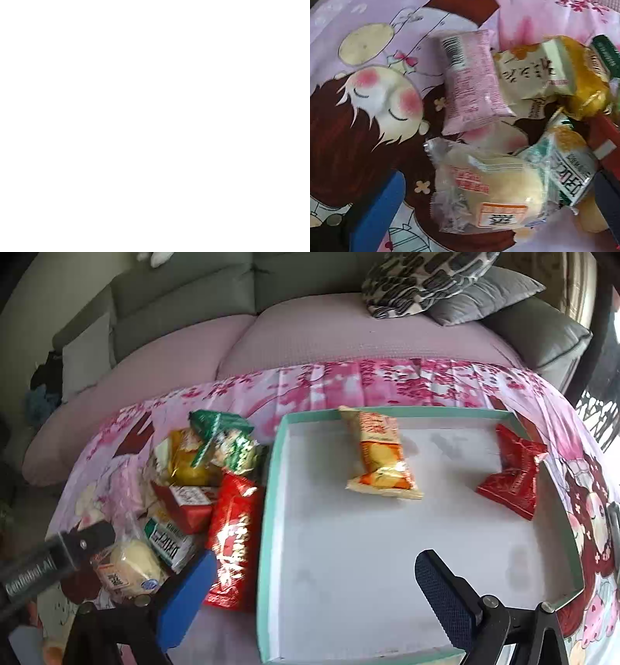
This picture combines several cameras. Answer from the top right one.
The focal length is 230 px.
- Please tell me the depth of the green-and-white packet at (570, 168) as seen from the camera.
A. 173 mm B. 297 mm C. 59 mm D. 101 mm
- A. 173 mm
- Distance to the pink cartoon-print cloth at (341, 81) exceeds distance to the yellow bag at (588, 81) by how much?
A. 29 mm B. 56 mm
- A. 29 mm
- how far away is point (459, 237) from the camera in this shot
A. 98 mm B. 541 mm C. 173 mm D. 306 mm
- C. 173 mm
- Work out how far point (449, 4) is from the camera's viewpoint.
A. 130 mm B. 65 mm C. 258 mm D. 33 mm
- C. 258 mm
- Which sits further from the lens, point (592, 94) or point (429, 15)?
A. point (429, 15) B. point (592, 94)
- A. point (429, 15)
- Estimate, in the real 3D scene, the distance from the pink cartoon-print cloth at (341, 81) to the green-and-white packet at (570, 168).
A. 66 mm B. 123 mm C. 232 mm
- C. 232 mm
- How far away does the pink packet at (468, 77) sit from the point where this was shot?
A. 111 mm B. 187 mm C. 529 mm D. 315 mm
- B. 187 mm
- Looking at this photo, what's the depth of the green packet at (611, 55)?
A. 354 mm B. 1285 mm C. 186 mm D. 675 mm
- C. 186 mm
